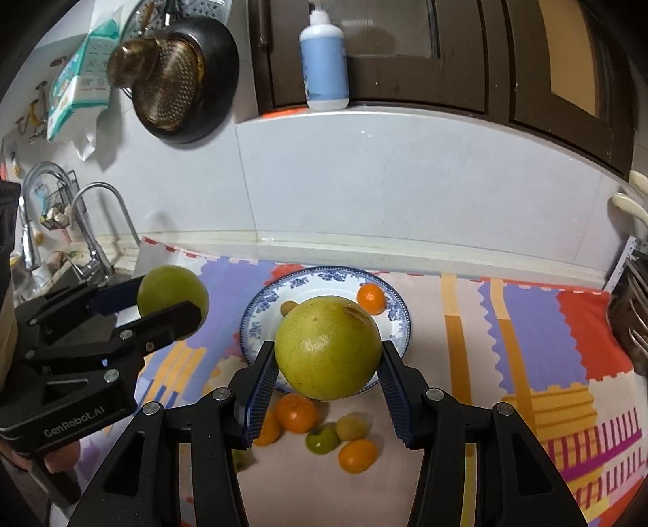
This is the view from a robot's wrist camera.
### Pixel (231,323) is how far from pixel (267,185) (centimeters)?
They're about 21.5 centimeters apart.

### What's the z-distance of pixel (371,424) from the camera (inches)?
I'd estimate 8.6 inches.

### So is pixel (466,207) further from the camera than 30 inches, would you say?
no

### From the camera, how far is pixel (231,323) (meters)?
The depth is 0.337 meters.

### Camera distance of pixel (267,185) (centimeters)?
Estimated at 35.7 centimeters.

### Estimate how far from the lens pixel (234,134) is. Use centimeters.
Maybe 30.9 centimeters.

